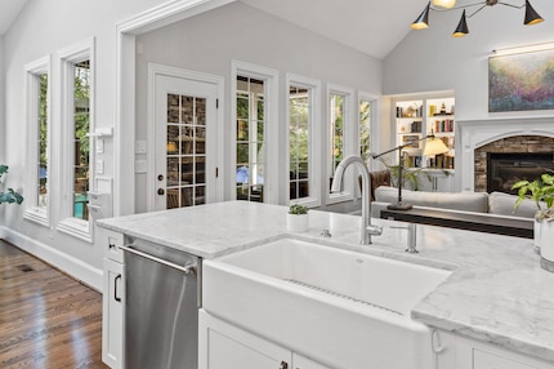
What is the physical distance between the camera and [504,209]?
3.70 metres

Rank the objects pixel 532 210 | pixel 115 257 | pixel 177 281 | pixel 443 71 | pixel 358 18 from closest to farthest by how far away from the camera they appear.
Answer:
pixel 177 281 < pixel 115 257 < pixel 532 210 < pixel 358 18 < pixel 443 71

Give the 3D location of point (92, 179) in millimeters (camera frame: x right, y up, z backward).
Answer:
(-1653, 44, -3665)

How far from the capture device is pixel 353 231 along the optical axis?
1982mm

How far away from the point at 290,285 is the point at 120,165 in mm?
2423

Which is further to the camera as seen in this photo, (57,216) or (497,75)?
(497,75)

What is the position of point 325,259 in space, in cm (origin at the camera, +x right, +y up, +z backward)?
(20, -32, -182)

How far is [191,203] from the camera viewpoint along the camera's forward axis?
4069 mm

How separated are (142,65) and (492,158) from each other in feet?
18.3

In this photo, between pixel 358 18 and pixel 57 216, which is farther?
pixel 358 18

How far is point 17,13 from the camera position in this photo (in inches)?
188

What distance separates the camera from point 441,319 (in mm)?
1071

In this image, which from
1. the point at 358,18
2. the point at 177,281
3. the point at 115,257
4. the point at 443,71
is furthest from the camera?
the point at 443,71

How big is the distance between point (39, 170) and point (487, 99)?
6461 mm

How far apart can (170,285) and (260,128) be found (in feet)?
10.7

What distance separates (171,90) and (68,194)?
5.25 ft

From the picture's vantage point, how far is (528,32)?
6.22 meters

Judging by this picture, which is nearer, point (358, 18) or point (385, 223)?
point (385, 223)

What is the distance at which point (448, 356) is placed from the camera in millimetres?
1094

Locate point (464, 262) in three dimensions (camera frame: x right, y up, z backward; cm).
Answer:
(65, -27, -150)

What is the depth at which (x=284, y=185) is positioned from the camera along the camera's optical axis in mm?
5077

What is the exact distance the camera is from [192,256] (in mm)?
1719

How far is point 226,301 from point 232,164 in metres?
2.97
